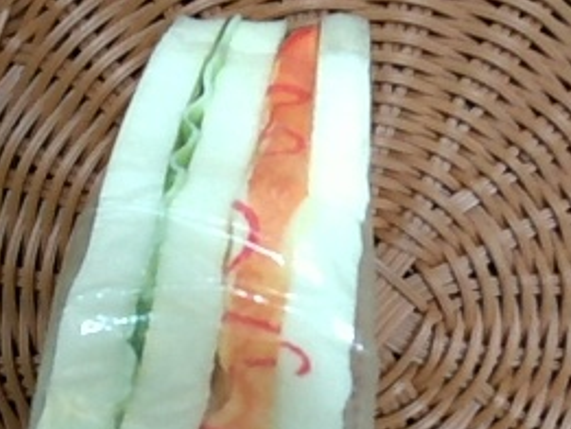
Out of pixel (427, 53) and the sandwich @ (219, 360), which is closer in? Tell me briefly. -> The sandwich @ (219, 360), I think.
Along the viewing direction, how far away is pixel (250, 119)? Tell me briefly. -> 174 mm.
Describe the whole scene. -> A sandwich made with white bread sits in clear plastic wrapping, with a wavy green filling on the left and an orange filling on the right. Red curved marks or strands show along the orange part. Beneath it is a brown woven wicker surface that fills the rest of the view.
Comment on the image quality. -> The image is slightly soft, with bright glare on the plastic wrapping.
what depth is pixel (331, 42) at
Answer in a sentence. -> I'd estimate 188 mm.
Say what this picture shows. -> A wrapped sandwich with green and orange fillings lies on a brown woven wicker surface.
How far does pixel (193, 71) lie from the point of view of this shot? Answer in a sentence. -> It's 182 mm away.
